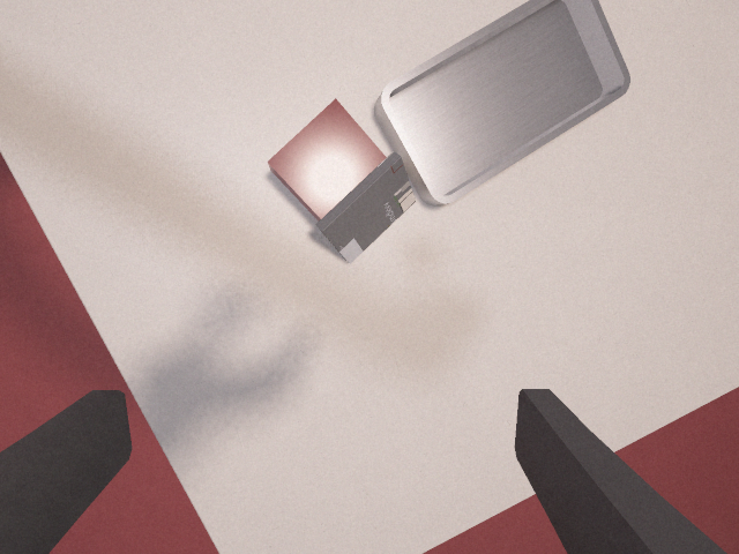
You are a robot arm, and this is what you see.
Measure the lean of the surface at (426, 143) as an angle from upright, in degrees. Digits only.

90

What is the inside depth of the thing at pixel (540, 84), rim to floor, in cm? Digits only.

3.2

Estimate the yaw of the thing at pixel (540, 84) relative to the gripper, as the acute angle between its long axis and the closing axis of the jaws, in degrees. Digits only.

31

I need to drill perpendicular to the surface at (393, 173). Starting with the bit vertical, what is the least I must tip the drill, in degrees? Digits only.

52

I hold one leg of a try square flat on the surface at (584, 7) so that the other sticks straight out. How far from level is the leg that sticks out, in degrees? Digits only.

0

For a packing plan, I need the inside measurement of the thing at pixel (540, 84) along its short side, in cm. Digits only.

11.8

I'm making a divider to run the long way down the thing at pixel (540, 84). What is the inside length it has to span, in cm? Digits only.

24.2

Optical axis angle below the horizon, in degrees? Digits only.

78

